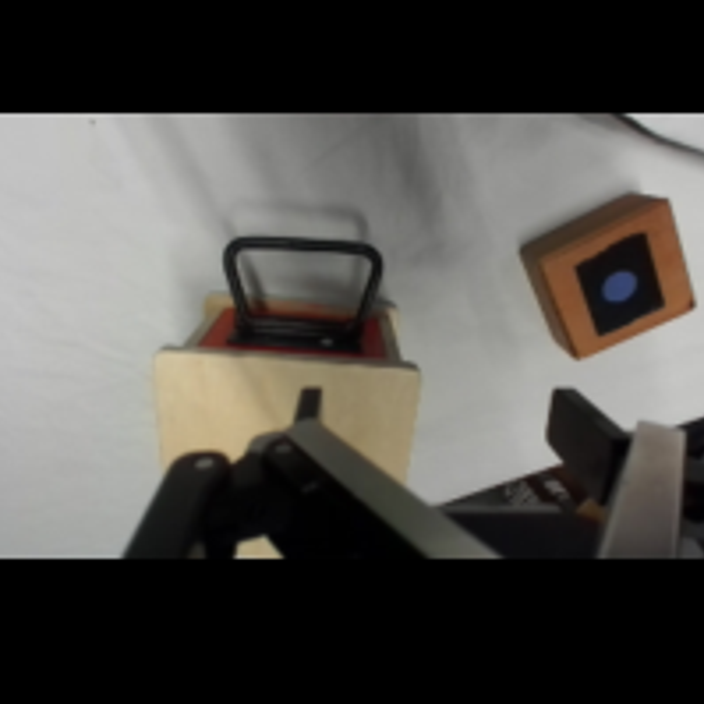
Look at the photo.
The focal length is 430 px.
(1) distance from camera to pixel (x=334, y=468)? (Unit: m)
Solution: 0.094
(2) Is pixel (x=373, y=291) less than 0.12 m from the camera?
Solution: No
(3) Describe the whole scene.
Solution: Two gripper fingers reach in from the bottom over a white, cloth-like surface. A light wooden box-like object with a red panel and a black loop handle is on the left, and an orange-brown block with a blue dot on a black square is on the right. A dark cable runs across the top right corner, and a dark object with some printing is partly hidden at the lower right.
(4) What's the distance from my viewpoint to the blue-centred square at (x=613, y=277)? (Unit: m)
Solution: 0.300
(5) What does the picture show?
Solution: A robot gripper is over a pale surface with a light wooden box-like object that has a black handle, and an orange-brown block.
(6) how much further back is the handle at (x=302, y=281) compared to the point at (x=291, y=327)
(Unit: m)
Solution: 0.050
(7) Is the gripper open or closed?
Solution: It is open.
